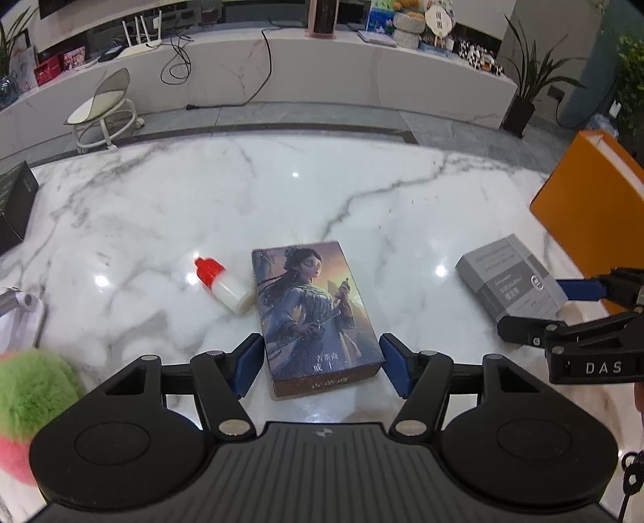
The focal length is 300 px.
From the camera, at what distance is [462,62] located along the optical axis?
107.5cm

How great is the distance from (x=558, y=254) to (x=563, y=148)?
2065mm

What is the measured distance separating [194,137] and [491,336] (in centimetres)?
113.0

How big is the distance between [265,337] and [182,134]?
3.715ft

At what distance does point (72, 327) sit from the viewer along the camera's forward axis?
0.530 feet

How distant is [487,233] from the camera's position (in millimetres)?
257

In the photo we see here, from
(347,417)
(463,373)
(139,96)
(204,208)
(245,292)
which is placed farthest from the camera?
(139,96)

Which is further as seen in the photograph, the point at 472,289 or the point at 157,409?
the point at 472,289

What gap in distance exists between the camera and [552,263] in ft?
0.818

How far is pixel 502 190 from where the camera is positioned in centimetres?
30.2

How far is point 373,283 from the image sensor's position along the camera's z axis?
8.34 inches

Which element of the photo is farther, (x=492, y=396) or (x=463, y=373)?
(x=463, y=373)

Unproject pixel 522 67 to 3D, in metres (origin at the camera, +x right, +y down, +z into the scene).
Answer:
(1.153, -1.183, 1.161)

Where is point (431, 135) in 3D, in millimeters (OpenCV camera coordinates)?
(458, -577, 1143)

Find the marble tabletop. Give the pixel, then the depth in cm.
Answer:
(160,209), 23.0 cm

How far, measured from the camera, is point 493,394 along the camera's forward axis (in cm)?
6.8

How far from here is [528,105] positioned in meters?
1.193

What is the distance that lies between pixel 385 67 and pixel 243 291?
127.9cm
